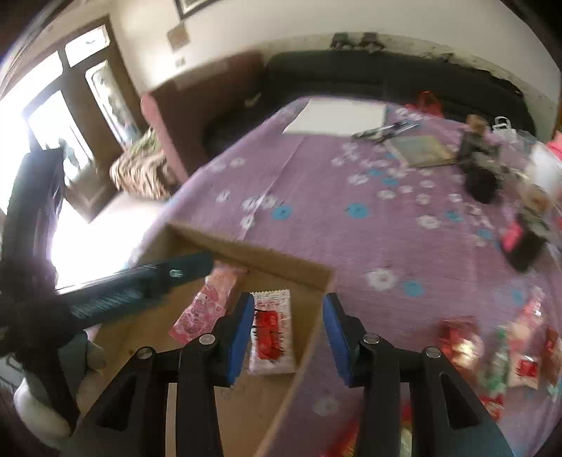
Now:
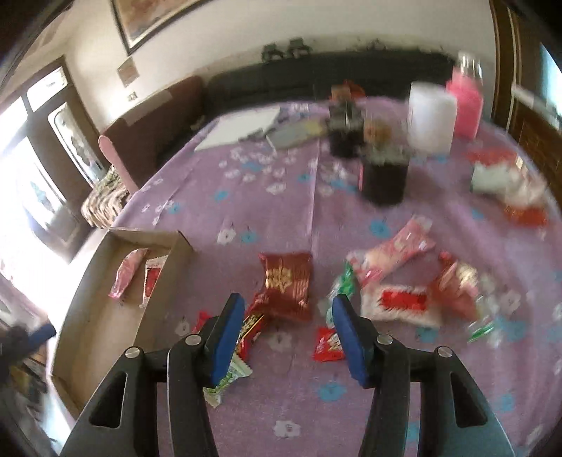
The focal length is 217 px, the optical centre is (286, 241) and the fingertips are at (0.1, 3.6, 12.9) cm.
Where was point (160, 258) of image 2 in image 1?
[272, 293]
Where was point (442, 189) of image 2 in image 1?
[553, 262]
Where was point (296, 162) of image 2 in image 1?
[436, 190]
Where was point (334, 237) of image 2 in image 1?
[493, 302]
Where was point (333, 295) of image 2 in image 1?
[497, 366]
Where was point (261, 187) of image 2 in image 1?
[409, 215]
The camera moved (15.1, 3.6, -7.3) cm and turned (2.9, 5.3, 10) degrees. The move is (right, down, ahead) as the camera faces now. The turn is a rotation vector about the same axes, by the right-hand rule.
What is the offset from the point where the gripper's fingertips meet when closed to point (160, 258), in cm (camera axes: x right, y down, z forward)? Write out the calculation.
Same point in image 1: (272, 293)
Lens distortion: too large to triangulate
Depth by eye: about 24.9 cm
Right of the camera: about -16.4 cm
Down from the camera: about 2.2 cm
Offset = (right, down, depth) - fingertips = (-16.4, 2.2, 24.9) - (0.1, 3.6, 12.9) = (-16.5, -1.4, 12.0) cm
Is that point where the fingertips would close? no
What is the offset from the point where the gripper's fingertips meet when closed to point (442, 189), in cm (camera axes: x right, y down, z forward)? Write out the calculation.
Same point in image 1: (553, 262)
Lens distortion: too large to triangulate
Depth by eye: about 21.5 cm
Right of the camera: about 19.7 cm
Down from the camera: about -6.6 cm
Offset = (right, down, depth) - fingertips = (19.7, -6.6, 21.5) - (0.1, 3.6, 12.9) = (19.6, -10.2, 8.6) cm
Is that point where the fingertips would close? no
